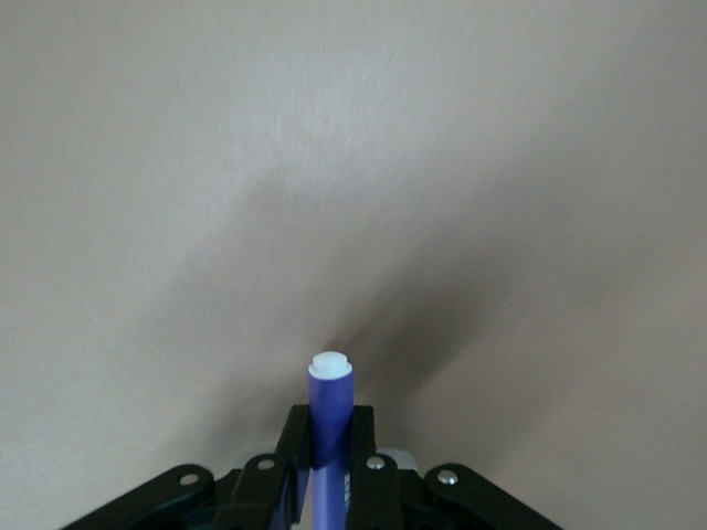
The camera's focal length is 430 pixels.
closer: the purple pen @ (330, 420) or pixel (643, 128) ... purple pen @ (330, 420)
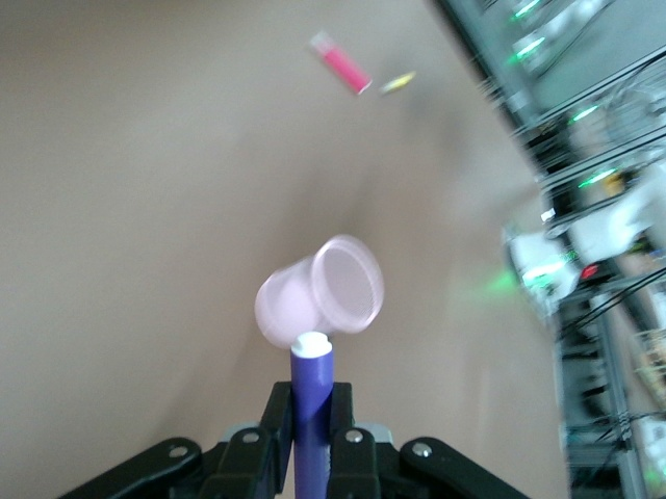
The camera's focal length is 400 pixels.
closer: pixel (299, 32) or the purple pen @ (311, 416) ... purple pen @ (311, 416)
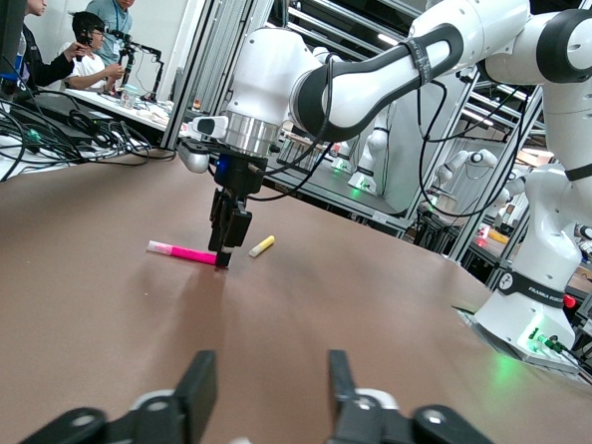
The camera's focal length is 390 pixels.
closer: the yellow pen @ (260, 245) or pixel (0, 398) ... pixel (0, 398)
